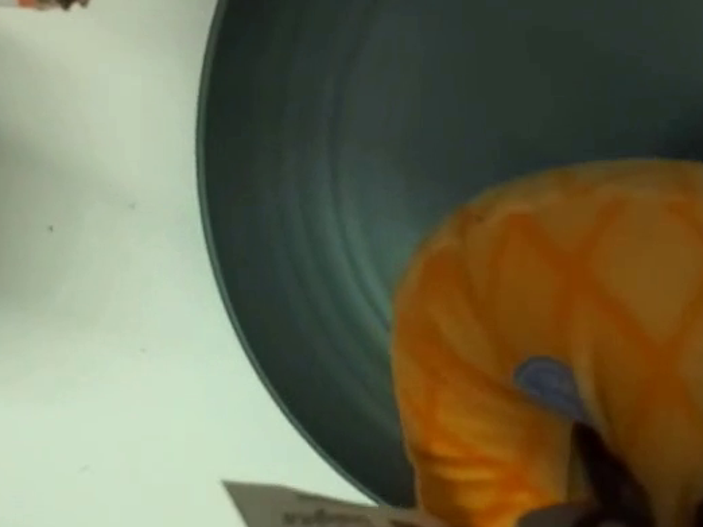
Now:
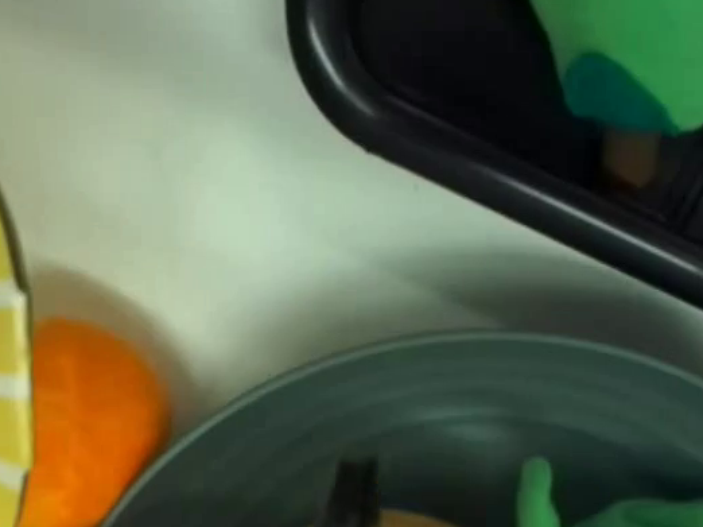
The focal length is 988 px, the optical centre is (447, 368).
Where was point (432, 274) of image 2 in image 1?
out of view
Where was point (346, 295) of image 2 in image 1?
out of view
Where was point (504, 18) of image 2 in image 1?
out of view
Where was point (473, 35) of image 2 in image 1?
out of view
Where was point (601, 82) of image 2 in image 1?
out of view
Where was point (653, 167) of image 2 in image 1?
out of view
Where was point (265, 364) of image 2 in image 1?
out of view
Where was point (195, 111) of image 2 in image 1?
out of view
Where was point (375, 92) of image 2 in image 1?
out of view
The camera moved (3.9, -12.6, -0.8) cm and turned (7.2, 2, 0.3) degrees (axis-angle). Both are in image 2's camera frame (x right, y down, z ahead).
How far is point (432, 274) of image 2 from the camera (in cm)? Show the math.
Same point in image 1: out of view, so can't triangulate
Estimated depth ≈ 28.3 cm
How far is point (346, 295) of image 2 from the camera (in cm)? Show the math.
Same point in image 1: out of view, so can't triangulate
Estimated depth ≈ 28.3 cm
